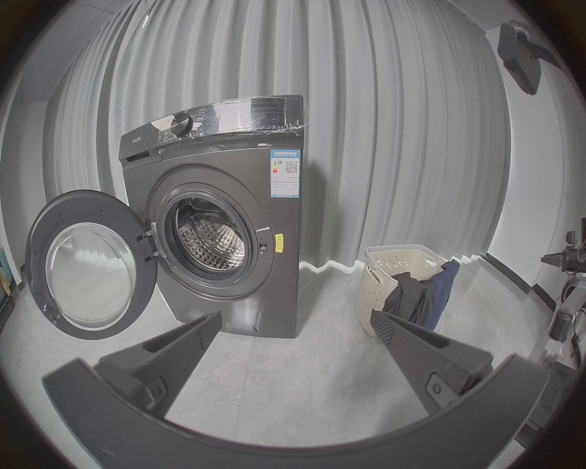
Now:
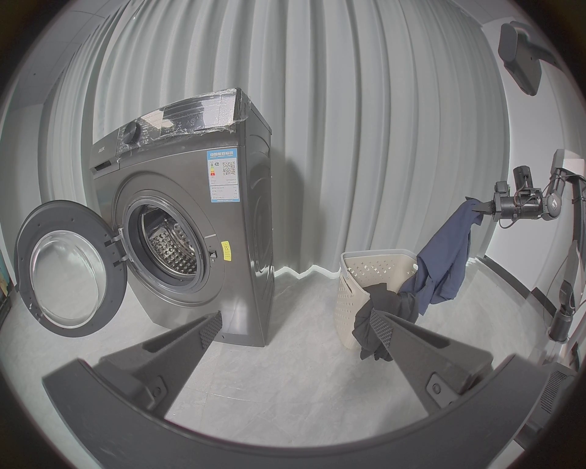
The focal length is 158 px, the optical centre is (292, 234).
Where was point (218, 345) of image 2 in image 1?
[248, 339]
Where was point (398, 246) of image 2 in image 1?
[408, 244]
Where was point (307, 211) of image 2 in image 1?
[328, 210]
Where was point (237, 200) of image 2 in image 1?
[296, 196]
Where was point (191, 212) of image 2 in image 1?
[245, 206]
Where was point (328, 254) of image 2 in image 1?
[344, 250]
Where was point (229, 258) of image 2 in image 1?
[280, 250]
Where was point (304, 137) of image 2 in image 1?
[327, 140]
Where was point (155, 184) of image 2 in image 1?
[205, 178]
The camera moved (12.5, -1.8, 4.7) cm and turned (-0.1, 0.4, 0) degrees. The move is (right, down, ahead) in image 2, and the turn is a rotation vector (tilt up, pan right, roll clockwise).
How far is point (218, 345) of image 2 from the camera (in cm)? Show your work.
Match in image 1: (248, 339)
Lens distortion: too large to triangulate
Depth ≈ 56.7 cm
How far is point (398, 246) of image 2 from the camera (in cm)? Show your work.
Match in image 1: (408, 244)
Lens distortion: too large to triangulate
Depth ≈ 104.8 cm
